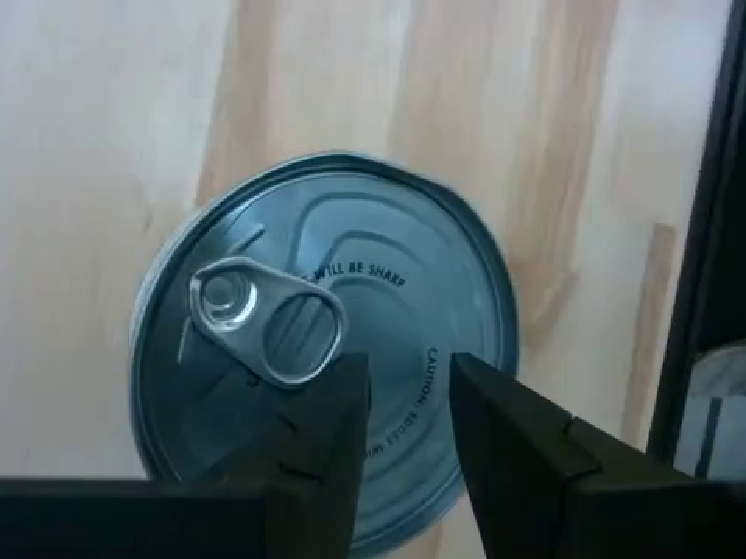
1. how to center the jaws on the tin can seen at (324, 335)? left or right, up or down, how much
Left 18 mm and up 8 mm.
